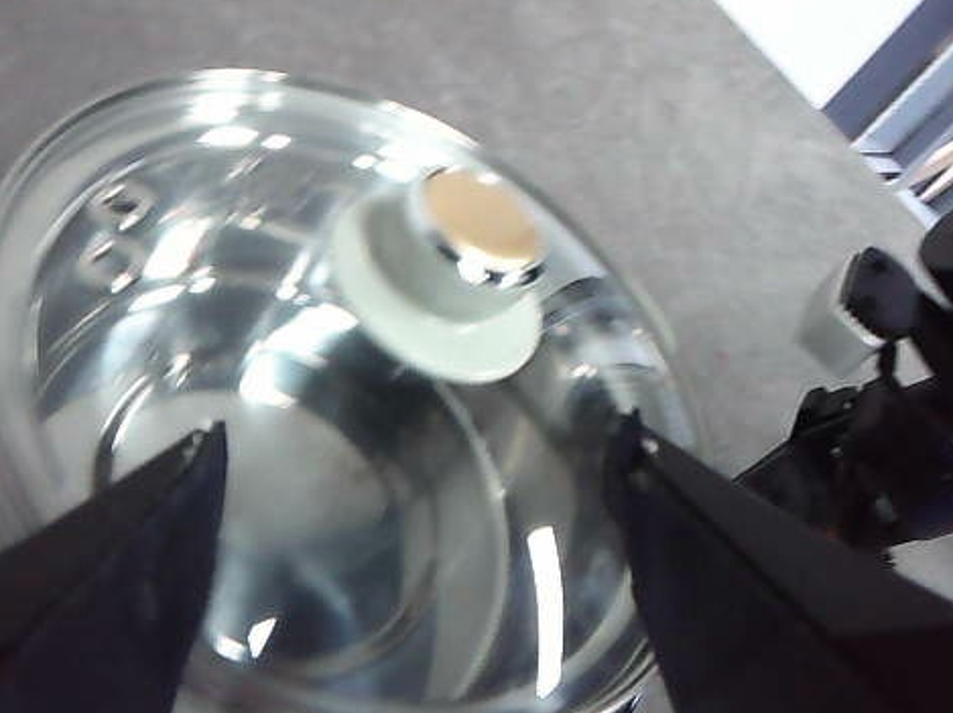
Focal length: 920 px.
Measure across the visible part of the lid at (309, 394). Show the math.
Physical span: about 23.4 cm
Endpoints: (26, 155), (639, 674)
Span in the image = sqrt((639 - 26)^2 + (674 - 155)^2) = 803 px
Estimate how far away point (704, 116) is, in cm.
86.2
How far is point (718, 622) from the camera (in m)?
0.10
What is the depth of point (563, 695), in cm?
25.3
